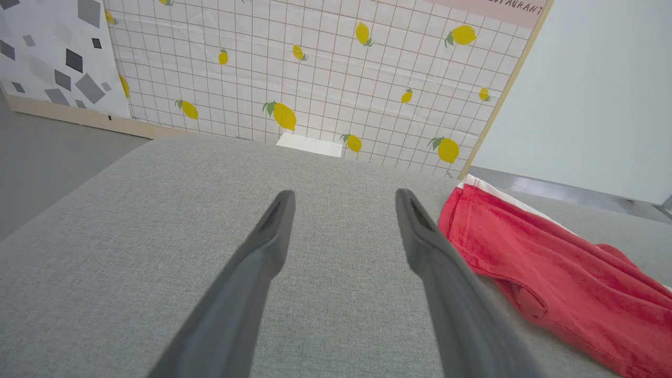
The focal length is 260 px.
straight-line distance the grey-flecked panel @ (53, 58) to the pale wall @ (593, 89)	1929 mm.
depth reading for the pale wall @ (593, 89)	912 mm.
pixel (163, 135) distance from pixel (373, 201)	948 mm.
pixel (422, 74) depth value	768 mm.
the grey-flecked panel @ (53, 58) z distance from camera	814 mm.
